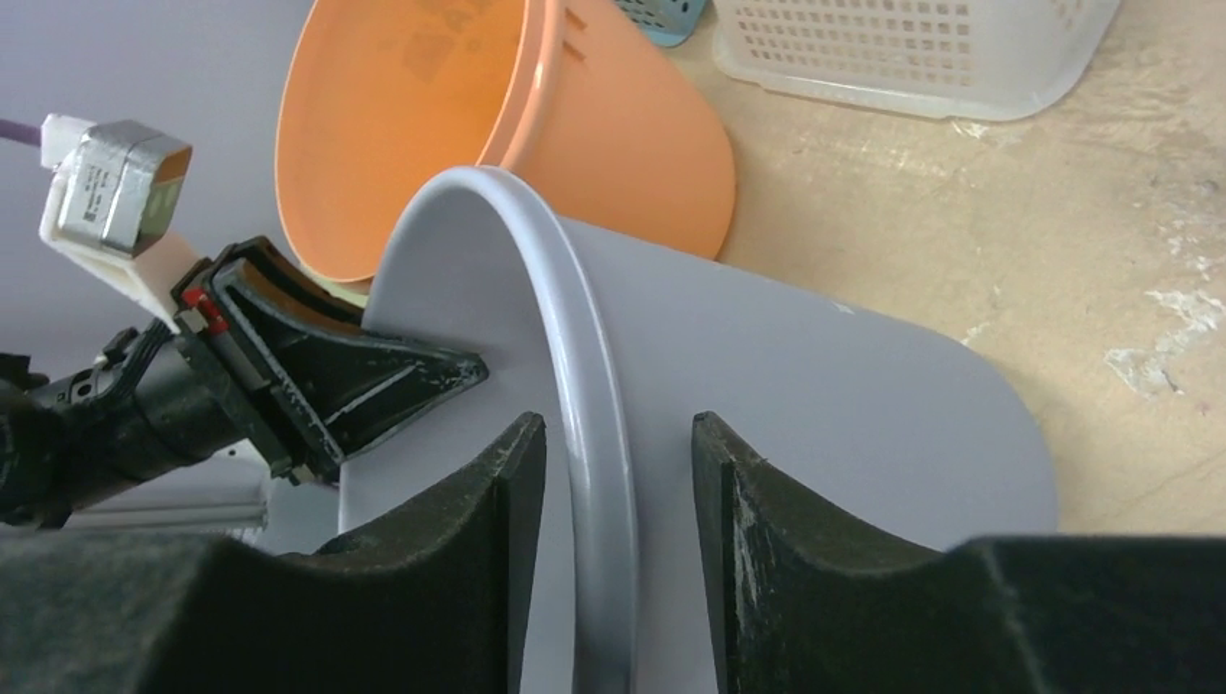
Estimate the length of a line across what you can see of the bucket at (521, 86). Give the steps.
Physical span ≈ 30.4 cm
Edge pixels: (278, 145), (729, 145)
Apparent span = 729 - 278 = 451 px
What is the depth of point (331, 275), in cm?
35.4
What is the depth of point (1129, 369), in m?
0.330
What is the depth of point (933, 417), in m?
0.229
